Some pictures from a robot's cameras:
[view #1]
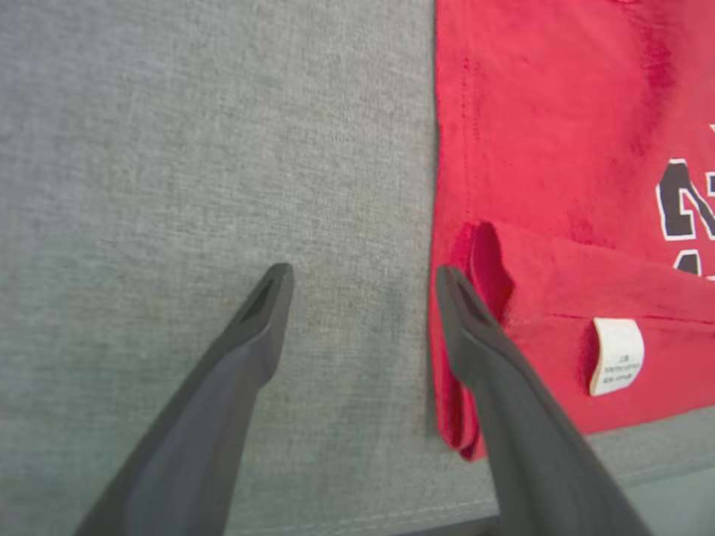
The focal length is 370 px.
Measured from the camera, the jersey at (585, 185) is 159 mm away.
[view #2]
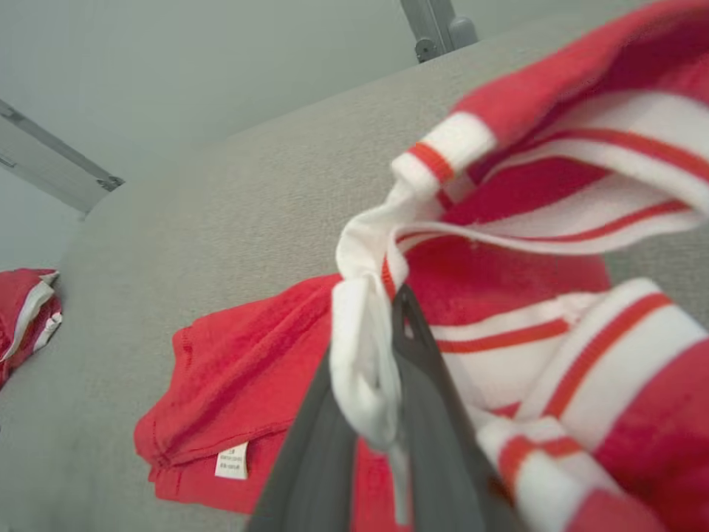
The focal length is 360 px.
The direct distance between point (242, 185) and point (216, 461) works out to 272 mm.
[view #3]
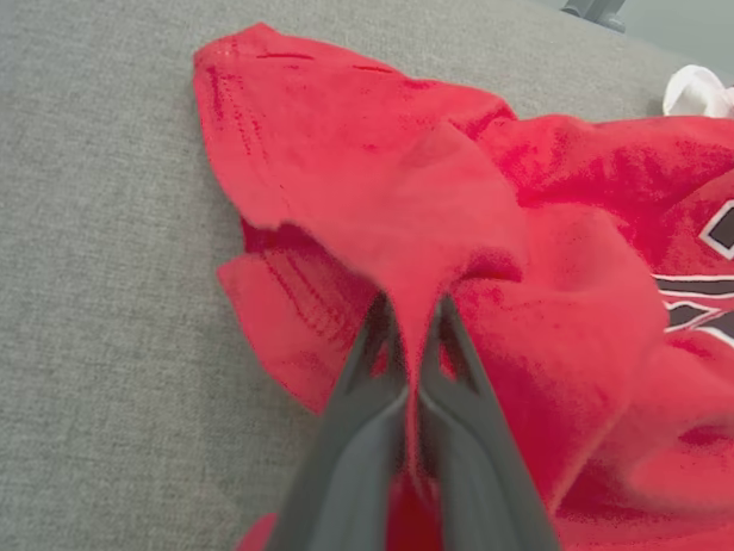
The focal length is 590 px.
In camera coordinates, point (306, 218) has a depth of 179 mm.
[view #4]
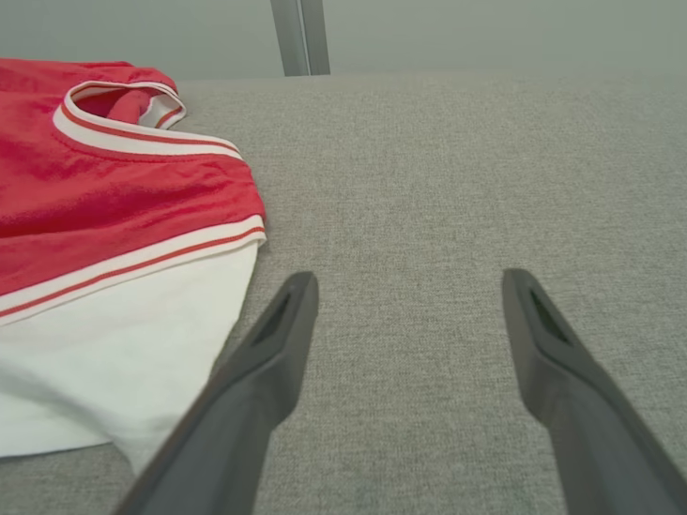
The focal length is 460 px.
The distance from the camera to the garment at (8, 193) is 247 mm.
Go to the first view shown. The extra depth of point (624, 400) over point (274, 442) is 50 mm.
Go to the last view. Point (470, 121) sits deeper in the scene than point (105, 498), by 164 mm.
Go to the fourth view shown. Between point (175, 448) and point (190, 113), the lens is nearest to point (175, 448).
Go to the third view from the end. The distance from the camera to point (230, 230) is 363 mm.
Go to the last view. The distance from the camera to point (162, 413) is 167 mm.
